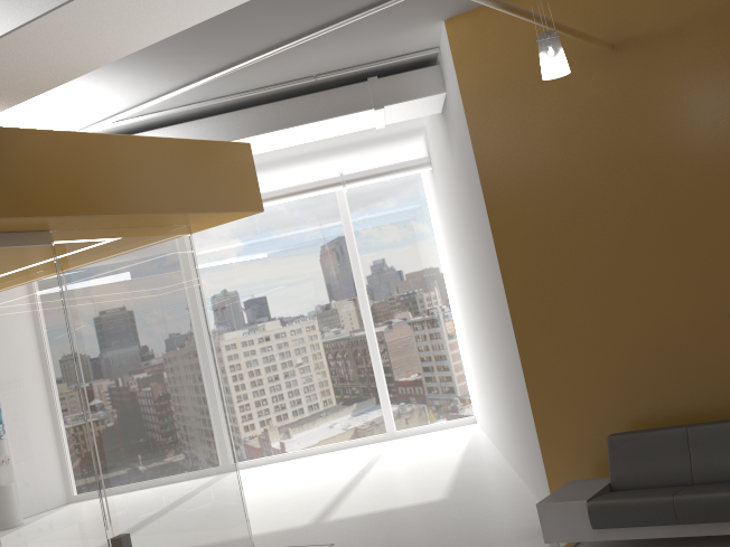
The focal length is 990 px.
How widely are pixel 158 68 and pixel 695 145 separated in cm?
441

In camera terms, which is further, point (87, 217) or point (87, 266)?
point (87, 266)

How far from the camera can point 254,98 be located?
1015 cm

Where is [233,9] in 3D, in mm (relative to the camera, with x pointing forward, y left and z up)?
(7322, 980, 1970)

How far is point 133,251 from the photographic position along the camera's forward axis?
8765 mm

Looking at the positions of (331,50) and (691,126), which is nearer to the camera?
(691,126)

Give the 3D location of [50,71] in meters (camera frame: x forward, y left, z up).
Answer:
(6.30, 2.04, 1.32)

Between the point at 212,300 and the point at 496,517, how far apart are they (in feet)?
28.4

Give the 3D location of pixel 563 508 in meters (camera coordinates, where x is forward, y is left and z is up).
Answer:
(7.52, -1.47, -1.74)

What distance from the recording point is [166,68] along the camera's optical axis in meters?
8.42

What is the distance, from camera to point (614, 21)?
8118 mm

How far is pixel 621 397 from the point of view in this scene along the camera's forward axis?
8306 millimetres

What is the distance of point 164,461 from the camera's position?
8.56 metres

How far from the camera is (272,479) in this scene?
585 inches

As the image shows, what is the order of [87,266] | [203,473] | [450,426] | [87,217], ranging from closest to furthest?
[87,217], [87,266], [203,473], [450,426]

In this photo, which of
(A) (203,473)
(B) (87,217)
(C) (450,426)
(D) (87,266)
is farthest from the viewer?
(C) (450,426)

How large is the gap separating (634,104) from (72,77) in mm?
4393

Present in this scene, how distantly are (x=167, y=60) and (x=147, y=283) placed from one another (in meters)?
2.00

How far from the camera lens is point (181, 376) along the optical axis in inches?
353

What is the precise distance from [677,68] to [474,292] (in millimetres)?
4479

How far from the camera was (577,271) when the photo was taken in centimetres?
842

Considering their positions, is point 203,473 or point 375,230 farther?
point 375,230

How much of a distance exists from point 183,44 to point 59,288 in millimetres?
2222
